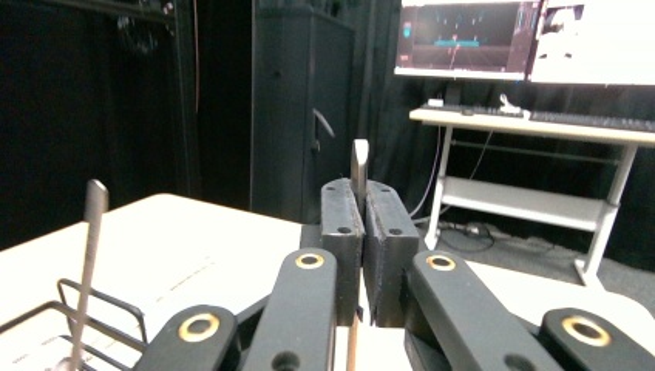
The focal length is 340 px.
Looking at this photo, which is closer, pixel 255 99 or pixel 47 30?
pixel 47 30

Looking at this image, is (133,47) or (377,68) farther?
(377,68)

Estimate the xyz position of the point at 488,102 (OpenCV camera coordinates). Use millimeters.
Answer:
(852, -438, 1747)

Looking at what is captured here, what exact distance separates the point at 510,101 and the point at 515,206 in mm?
538

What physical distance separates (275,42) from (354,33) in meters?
0.67

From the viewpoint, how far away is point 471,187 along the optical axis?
173.1cm

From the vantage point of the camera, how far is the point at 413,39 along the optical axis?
168.4 centimetres

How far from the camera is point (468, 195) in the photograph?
1733mm

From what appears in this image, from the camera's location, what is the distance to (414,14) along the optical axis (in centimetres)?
165.8

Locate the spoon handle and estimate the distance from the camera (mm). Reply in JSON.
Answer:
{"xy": [95, 232], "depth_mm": 156}

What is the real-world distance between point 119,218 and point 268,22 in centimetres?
123.5

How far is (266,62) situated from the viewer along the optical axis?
156.3 centimetres

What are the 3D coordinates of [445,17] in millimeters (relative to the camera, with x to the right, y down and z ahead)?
(574, -810, 1600)

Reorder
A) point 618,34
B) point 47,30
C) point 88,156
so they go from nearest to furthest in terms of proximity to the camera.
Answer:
point 47,30, point 88,156, point 618,34

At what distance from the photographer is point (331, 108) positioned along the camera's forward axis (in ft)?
6.01

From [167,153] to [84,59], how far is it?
1.615 feet

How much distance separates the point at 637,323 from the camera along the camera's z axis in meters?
0.38

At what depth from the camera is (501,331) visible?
53mm
